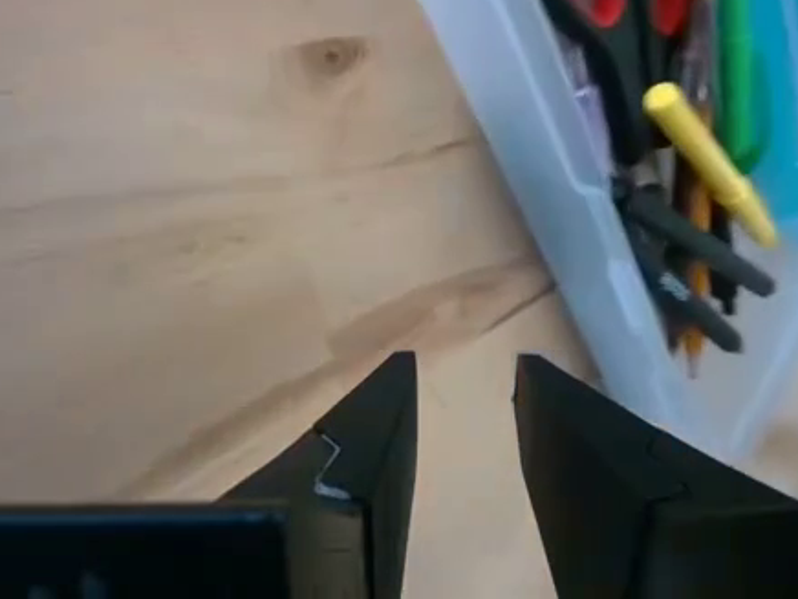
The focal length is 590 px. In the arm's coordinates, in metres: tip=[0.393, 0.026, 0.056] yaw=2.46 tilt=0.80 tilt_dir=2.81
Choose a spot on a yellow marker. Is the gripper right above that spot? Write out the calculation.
Yellow marker: pixel (667, 105)
Spot straight below the gripper: (307, 338)
Error right in the image ≈ 0.114 m
Error up in the image ≈ 0.066 m
Image right, in the arm's axes = (cos(yaw), sin(yaw)) = (cos(2.46), sin(2.46)) = (-0.777, 0.630)
Image up, in the arm's axes = (-sin(yaw), cos(yaw)) = (-0.630, -0.777)
Move = error right · image right + error up · image up = 0.114 · (-0.777, 0.630) + 0.066 · (-0.630, -0.777) = (-0.130, 0.021) m
Goal = tip + move = (0.393, 0.026) + (-0.130, 0.021) = (0.263, 0.047) m
Length of the move = √((-0.130)² + 0.021²) = 0.132 m
Lined up (within 0.02 m)? 0.132 ≥ 0.02, so no
